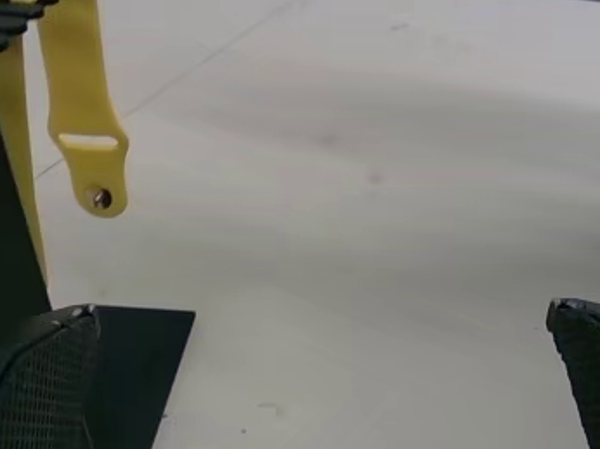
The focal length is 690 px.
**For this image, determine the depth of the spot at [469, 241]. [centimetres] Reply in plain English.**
Relative to the camera, the spot at [469, 241] sits at a depth of 36.6 centimetres.

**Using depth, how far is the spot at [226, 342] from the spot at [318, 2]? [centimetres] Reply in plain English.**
The estimated distance from the spot at [318, 2] to the spot at [226, 342] is 48.0 centimetres.

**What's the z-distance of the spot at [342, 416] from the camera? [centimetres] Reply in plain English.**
The distance from the camera to the spot at [342, 416] is 27.2 centimetres.

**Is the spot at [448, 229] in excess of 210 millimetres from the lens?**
Yes

